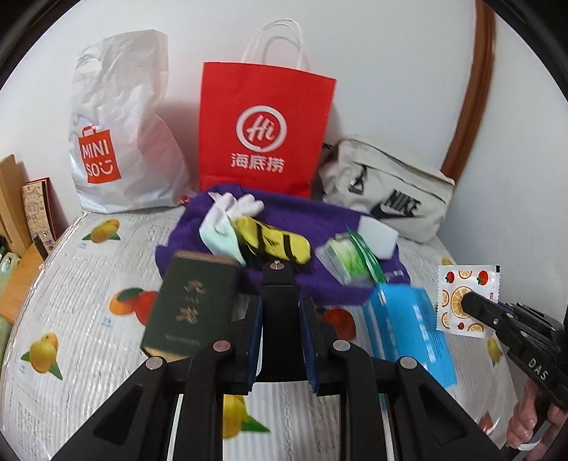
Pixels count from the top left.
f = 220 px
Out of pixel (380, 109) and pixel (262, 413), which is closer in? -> pixel (262, 413)
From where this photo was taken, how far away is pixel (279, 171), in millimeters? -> 410
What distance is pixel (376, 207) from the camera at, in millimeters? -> 439
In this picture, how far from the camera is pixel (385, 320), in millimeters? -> 230
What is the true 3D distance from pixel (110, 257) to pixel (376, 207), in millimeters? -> 503
